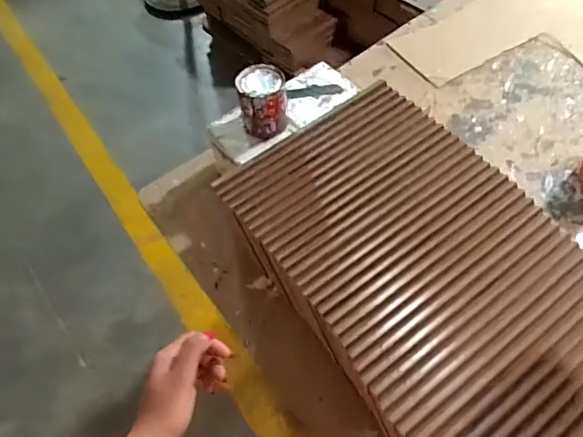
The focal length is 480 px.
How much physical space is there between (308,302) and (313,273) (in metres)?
0.04

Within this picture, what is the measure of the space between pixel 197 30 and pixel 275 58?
27.06 inches

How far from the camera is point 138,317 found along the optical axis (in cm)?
154.0

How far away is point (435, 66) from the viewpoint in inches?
33.43

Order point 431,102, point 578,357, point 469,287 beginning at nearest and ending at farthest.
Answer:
1. point 578,357
2. point 469,287
3. point 431,102

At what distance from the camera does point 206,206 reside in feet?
2.45

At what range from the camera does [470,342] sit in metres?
0.49

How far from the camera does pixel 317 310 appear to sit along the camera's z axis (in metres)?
0.52

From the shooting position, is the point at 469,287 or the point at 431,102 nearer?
the point at 469,287

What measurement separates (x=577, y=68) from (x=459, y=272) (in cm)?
55.0

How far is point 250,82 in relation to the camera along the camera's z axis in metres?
0.63

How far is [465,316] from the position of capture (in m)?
0.51

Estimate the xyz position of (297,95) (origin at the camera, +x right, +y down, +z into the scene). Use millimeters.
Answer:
(9, -184, 718)

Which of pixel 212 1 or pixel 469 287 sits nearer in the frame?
pixel 469 287

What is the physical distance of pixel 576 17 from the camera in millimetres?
902

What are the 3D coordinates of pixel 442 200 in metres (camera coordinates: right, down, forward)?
(0.190, -0.022, 0.592)

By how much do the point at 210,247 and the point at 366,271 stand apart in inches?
10.06

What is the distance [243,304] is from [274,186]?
0.16m

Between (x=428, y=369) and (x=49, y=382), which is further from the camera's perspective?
(x=49, y=382)

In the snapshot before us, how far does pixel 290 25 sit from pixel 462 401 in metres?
1.83

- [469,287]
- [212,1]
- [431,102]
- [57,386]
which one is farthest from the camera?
[212,1]

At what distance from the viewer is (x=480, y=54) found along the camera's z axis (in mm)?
865

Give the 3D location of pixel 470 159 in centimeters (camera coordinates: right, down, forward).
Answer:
(23.4, -7.8, 61.7)
